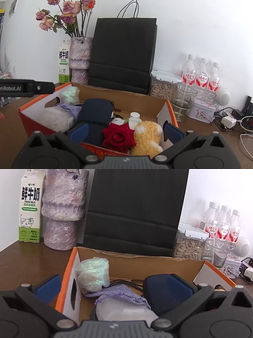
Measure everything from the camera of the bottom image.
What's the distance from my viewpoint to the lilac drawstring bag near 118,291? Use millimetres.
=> 236 millimeters.
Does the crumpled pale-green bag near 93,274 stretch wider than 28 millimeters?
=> Yes.
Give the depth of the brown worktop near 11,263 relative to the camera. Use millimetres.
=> 354 millimeters.
